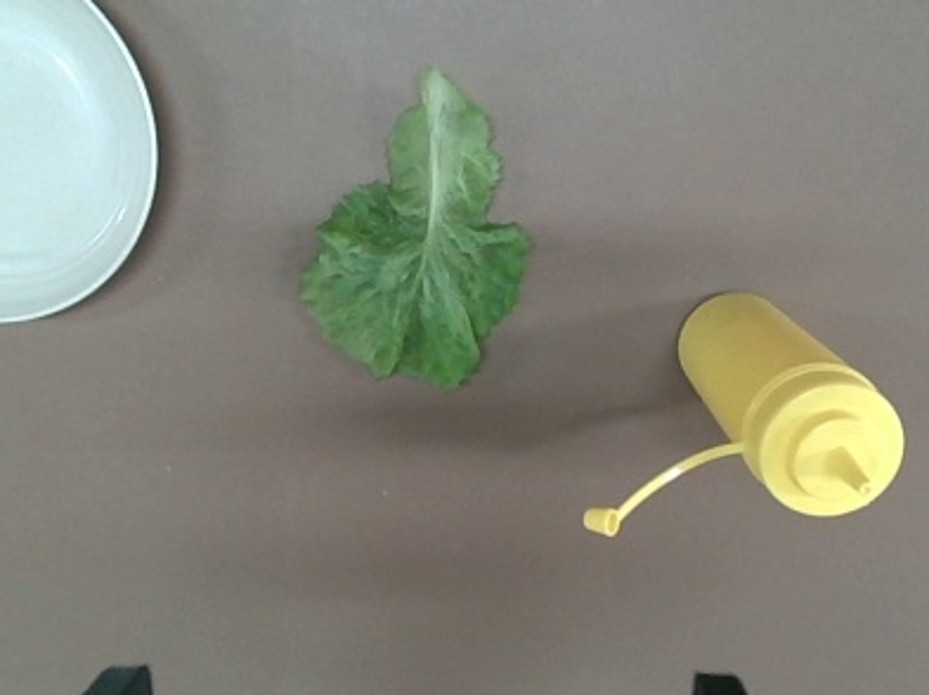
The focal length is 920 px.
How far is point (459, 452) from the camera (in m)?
0.56
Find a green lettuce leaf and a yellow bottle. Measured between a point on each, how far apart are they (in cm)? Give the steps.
Green lettuce leaf: pixel (410, 282), depth ≈ 50.9 cm
Yellow bottle: pixel (814, 431), depth ≈ 37.2 cm
Difference across the image ≈ 19.1 cm
Depth difference = 50.9 - 37.2 = 13.7 cm
Straight-line distance = √(difference across the image² + depth difference²) = √(19.1² + 13.7²) = 23.5 cm
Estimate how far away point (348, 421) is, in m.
0.55
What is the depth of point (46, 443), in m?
0.55
